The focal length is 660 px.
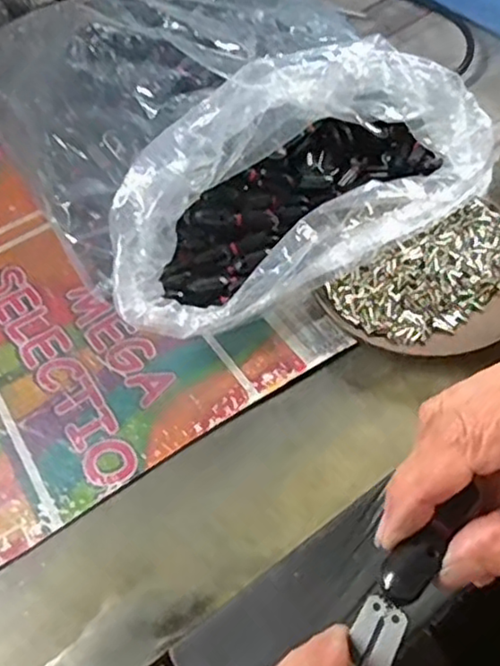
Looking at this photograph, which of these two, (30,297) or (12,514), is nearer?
(12,514)

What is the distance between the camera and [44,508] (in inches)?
11.82

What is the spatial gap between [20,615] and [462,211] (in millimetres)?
285

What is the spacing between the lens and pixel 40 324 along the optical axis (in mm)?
363

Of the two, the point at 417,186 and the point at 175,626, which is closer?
the point at 175,626

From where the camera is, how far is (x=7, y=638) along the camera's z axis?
0.885 ft

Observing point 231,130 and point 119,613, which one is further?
point 231,130

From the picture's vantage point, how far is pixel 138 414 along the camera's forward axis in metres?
0.324

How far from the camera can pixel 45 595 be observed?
0.278 m

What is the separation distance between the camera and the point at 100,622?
265mm

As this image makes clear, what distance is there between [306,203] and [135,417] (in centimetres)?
15.7

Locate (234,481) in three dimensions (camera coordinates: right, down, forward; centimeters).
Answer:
(-0.7, 6.6, 30.0)

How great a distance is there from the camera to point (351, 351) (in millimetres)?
332

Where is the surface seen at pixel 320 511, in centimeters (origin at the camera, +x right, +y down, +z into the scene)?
(3.0, 7.6, 28.6)

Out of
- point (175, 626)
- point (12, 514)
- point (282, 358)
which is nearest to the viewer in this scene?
point (175, 626)

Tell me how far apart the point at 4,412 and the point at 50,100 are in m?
0.175

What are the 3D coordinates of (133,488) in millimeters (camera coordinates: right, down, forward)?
(-52, 69, 302)

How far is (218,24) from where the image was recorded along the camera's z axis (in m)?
0.419

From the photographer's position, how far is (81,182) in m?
0.366

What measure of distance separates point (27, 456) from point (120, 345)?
0.071m

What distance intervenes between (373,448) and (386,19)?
0.371 m

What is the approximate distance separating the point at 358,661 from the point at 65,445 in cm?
17.6

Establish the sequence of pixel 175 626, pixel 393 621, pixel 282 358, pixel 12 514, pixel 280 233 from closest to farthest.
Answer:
pixel 393 621
pixel 175 626
pixel 12 514
pixel 282 358
pixel 280 233
